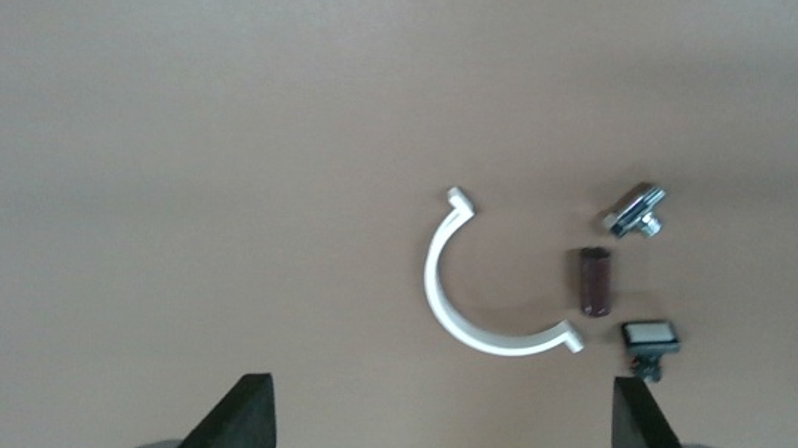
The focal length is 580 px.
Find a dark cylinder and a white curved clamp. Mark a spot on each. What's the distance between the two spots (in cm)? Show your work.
Dark cylinder: at (595, 258), depth ≈ 53.0 cm
White curved clamp: at (499, 344), depth ≈ 56.5 cm
Offset across the image ≈ 12.5 cm
Depth offset = 56.5 - 53.0 = 3.5 cm
Total distance = sqrt(offset across the image^2 + depth offset^2) = sqrt(12.5^2 + 3.5^2) = 13.0 cm
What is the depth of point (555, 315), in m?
0.57
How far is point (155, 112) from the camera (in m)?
0.52
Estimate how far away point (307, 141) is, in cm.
52.9
